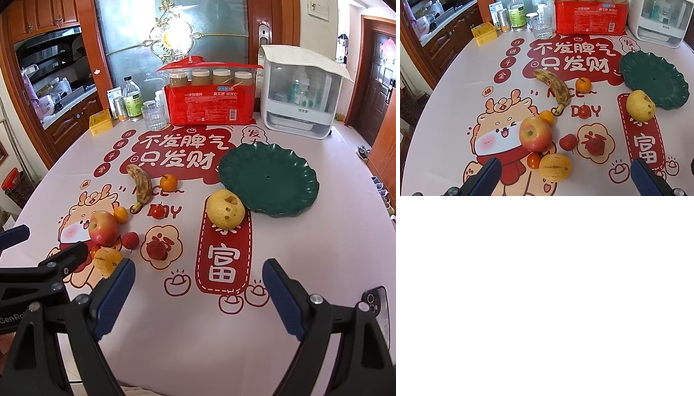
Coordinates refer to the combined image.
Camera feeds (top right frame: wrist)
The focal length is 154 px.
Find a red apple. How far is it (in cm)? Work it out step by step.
Pixel: (536, 133)
Endpoints: (535, 115), (535, 152)
Apparent span = 152 - 115 = 37 px
Actual span: about 6.7 cm
Depth = focal length * actual span / apparent span = 154 * 6.7 / 37 = 27.9 cm
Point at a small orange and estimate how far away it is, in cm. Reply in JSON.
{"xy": [583, 85], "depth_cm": 35.8}
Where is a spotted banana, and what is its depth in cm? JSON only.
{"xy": [554, 88], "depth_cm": 35.8}
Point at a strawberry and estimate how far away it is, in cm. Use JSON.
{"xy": [568, 142], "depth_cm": 28.0}
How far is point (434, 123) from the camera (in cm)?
34.2
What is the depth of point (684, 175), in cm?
25.0
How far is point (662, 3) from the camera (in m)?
0.381
